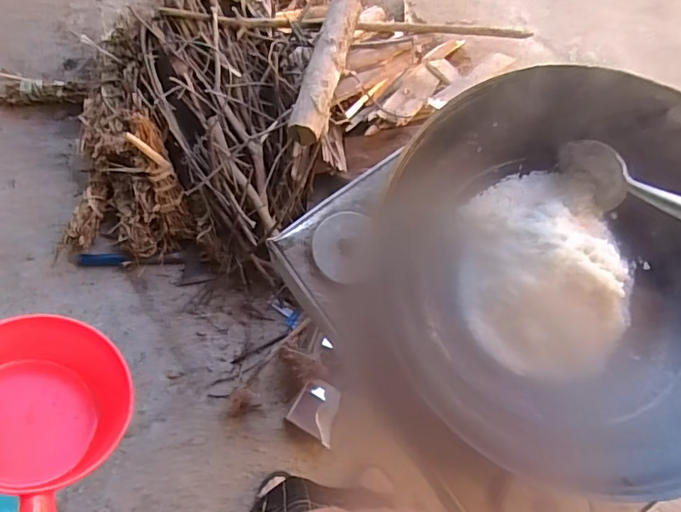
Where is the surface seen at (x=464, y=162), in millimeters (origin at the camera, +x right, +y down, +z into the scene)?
(165, -123, 697)

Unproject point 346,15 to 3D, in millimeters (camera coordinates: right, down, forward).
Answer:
(9, -533, 1170)

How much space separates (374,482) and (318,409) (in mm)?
225

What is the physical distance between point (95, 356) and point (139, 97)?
909 millimetres

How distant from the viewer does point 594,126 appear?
0.633m

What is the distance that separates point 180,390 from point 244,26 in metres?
0.912

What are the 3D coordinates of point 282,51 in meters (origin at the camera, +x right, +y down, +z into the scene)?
(-0.147, -0.502, 1.283)

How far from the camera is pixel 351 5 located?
47.33 inches

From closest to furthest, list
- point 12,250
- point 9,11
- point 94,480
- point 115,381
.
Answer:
point 115,381 → point 94,480 → point 12,250 → point 9,11

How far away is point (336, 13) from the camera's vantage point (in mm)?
1184

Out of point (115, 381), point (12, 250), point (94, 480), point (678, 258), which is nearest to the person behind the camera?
point (115, 381)

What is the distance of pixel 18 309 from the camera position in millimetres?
1295

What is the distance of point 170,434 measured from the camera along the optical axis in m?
1.203

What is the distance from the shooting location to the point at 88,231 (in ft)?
4.320

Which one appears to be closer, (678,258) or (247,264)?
(678,258)

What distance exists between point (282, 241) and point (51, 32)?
56.03 inches

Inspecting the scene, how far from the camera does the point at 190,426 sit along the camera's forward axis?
1.214 m

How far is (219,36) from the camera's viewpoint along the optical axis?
4.089 ft

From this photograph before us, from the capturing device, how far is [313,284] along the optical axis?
0.719 meters

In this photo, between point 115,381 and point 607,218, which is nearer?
point 115,381

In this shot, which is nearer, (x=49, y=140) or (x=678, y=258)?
(x=678, y=258)

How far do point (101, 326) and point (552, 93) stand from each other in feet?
3.779

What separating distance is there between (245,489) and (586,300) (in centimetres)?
91.9
